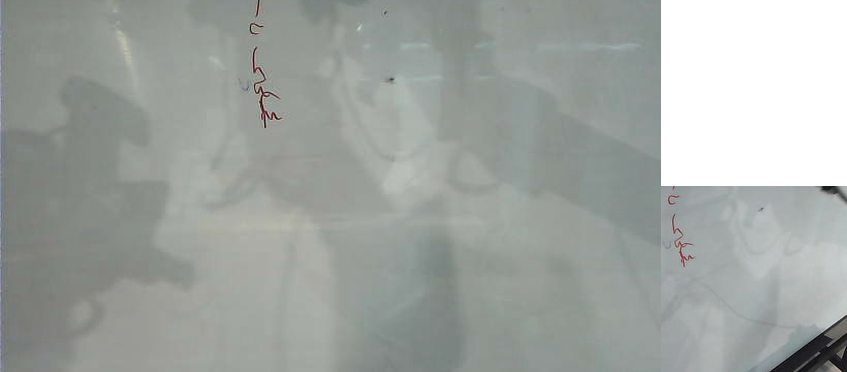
**Question:** Depth reading at the spot at column 687, row 313? A rough figure will do.
**Answer:** 0.51 meters

**Question:** Estimate the distance between the camera and the spot at column 846, row 228. A rough figure will do.
**Answer:** 0.71 meters

**Question:** How far does the spot at column 752, row 243 lie from the point of view of this shot? A rough figure will do.
**Answer:** 0.52 meters

**Question:** How far does the camera sit from the spot at column 722, row 256? A rough figure will do.
**Answer:** 0.49 meters

**Question:** Say the depth of the spot at column 704, row 339. A rough figure will do.
**Answer:** 0.57 meters

**Question:** How far off is the spot at column 687, row 313 from the spot at column 780, row 338? A rough figure will do.
**Answer:** 0.33 meters

